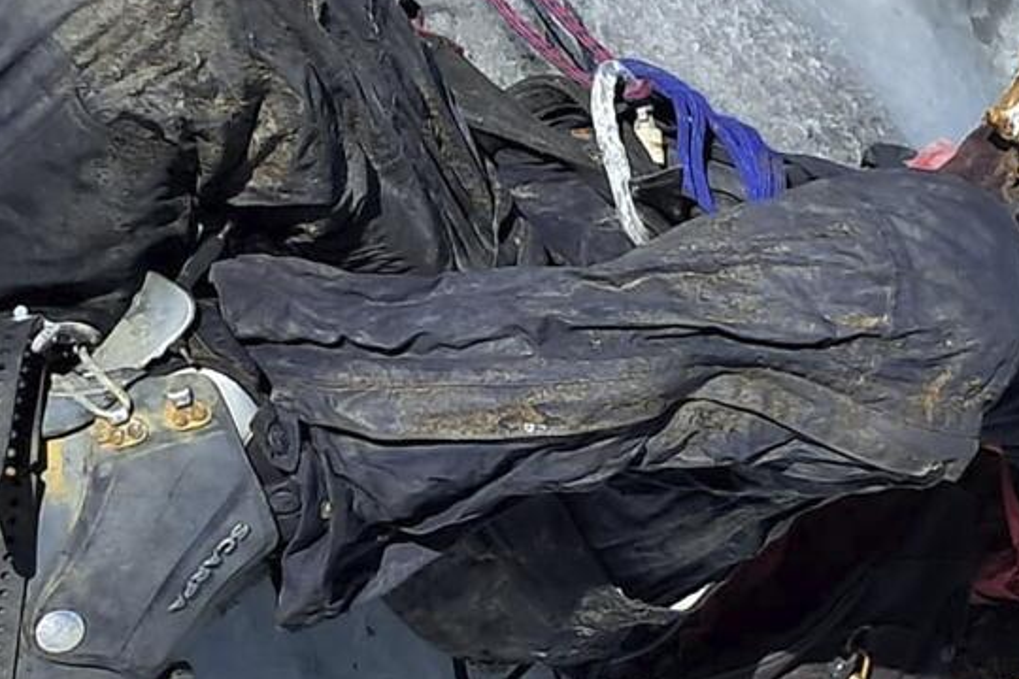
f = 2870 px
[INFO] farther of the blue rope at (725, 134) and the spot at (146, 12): The blue rope at (725, 134)
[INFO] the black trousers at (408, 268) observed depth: 1.4 m
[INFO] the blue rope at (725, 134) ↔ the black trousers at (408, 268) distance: 0.2 m
